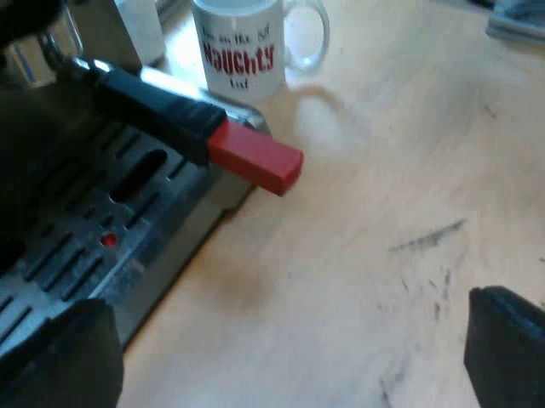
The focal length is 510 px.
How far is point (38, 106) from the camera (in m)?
0.38
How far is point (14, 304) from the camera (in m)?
0.32
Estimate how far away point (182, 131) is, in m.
0.26
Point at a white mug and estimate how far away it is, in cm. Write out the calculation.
Position in the image: (244, 53)
Edges: (201, 51), (325, 51)
Span in pixels = 325 - 201 = 124 px
Real span ≈ 12.0 cm
Distance from the camera = focal length × real span / span in pixels = 510 × 12.0 / 124 = 49.4 cm
